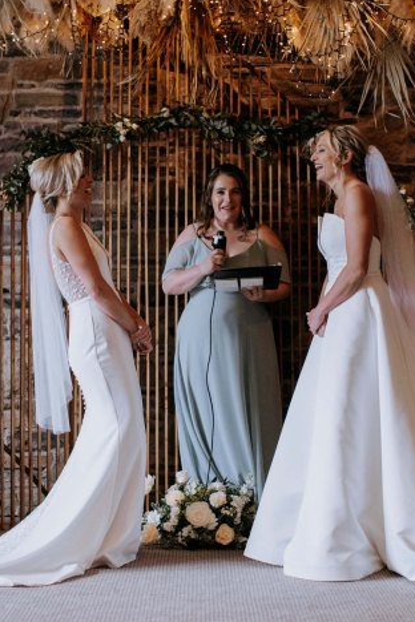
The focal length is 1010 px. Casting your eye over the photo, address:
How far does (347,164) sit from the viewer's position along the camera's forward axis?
15.8 feet

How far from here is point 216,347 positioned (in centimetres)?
531

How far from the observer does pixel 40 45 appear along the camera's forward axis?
5625 mm

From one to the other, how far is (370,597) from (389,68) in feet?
10.0

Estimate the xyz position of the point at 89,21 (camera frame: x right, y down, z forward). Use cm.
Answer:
(-65, -160, 562)

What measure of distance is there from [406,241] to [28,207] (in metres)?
2.23

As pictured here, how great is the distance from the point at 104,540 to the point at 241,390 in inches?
45.6

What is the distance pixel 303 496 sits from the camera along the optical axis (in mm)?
4514

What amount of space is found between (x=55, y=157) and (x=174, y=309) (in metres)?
1.28

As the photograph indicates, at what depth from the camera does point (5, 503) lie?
6011 mm

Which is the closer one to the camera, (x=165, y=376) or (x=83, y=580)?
(x=83, y=580)

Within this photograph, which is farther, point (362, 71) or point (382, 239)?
point (362, 71)

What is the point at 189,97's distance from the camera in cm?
578

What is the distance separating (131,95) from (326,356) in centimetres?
209

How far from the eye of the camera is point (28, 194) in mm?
5727

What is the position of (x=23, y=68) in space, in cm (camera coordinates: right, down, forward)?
(-112, -148, 621)

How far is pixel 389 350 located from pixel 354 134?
1.09 metres

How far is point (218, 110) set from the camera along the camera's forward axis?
226 inches

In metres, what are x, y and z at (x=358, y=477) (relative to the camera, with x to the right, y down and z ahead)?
(0.65, 0.72, 4.35)

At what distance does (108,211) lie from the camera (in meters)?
6.03
